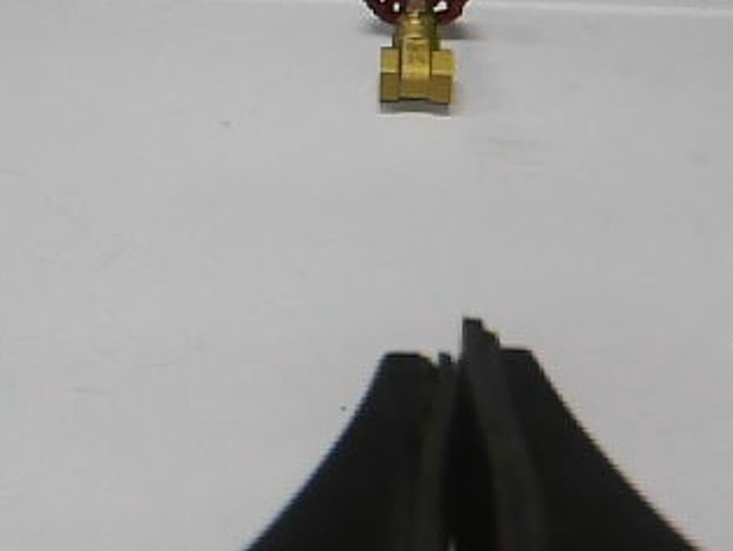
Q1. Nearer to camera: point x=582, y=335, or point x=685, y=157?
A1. point x=582, y=335

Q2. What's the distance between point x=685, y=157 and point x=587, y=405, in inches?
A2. 5.8 inches

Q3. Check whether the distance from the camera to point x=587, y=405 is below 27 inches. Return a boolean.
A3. true

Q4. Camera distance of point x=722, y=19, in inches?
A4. 22.5 inches

